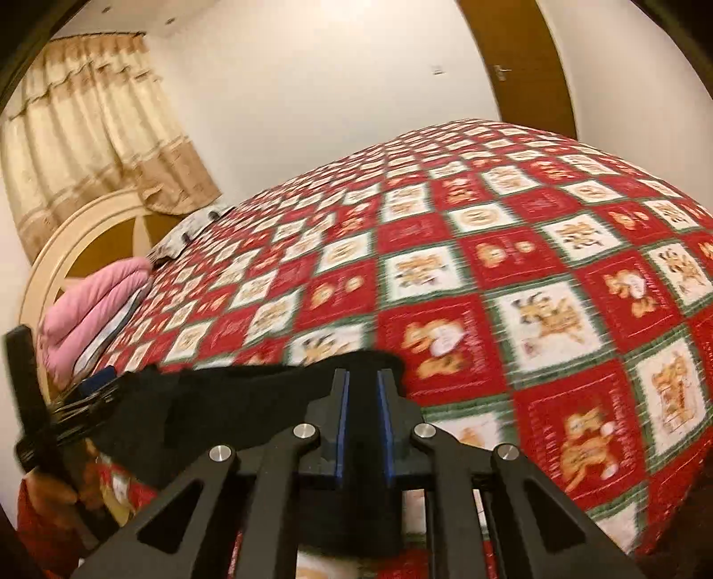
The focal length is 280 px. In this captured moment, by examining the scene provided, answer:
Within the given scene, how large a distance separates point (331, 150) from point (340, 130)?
0.184 meters

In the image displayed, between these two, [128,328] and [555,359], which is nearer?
[555,359]

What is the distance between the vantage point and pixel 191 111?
1.588m

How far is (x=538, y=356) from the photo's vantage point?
0.553 feet

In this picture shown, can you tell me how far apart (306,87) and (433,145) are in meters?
1.586

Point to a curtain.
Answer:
(89, 125)

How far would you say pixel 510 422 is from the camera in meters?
0.144

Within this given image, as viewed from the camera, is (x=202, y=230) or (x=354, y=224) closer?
(x=354, y=224)

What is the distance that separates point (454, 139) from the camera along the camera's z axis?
0.741 meters

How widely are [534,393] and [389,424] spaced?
130 millimetres

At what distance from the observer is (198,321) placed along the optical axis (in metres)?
0.413

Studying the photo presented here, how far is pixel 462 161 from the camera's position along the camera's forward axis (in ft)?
1.745

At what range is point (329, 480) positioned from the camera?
0.062m

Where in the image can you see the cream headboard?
[76,241]

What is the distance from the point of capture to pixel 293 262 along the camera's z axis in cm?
43.6

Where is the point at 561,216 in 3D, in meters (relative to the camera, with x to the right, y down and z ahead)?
(0.267, -0.120, 0.276)

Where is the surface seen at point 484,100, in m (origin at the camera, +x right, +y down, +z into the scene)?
(1.015, -1.674, 1.583)

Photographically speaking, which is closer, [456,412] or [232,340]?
[456,412]

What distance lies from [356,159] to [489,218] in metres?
0.927
